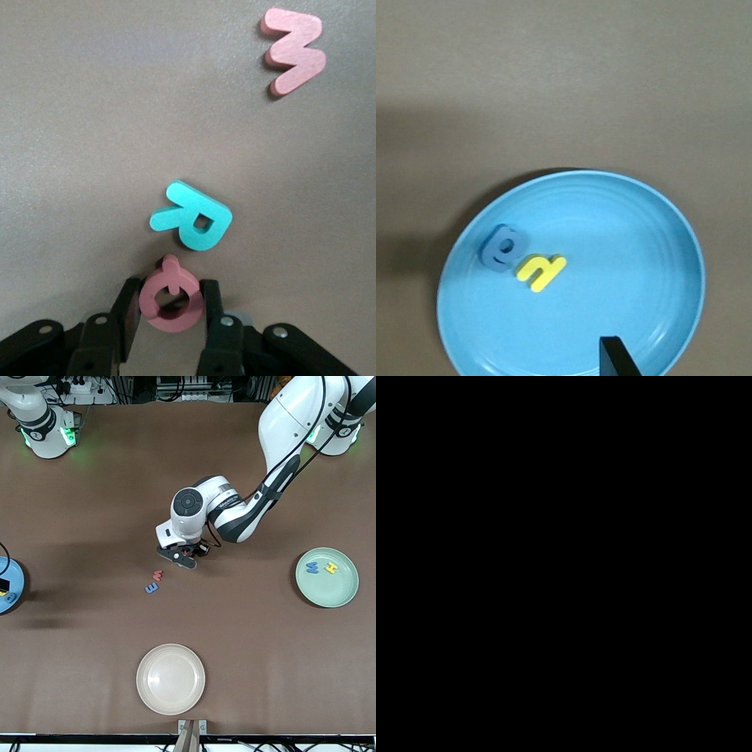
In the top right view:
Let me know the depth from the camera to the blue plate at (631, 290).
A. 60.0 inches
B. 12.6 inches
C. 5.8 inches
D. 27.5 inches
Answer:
B
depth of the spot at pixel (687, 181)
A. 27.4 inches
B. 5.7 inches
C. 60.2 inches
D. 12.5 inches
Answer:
D
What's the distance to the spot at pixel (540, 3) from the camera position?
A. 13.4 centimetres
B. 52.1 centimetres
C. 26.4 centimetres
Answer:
C
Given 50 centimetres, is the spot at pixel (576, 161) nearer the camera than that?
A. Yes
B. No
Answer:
A
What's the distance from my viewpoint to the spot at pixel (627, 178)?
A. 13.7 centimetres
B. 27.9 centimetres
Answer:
B
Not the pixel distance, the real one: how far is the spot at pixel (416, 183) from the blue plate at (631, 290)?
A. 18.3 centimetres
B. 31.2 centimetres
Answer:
A
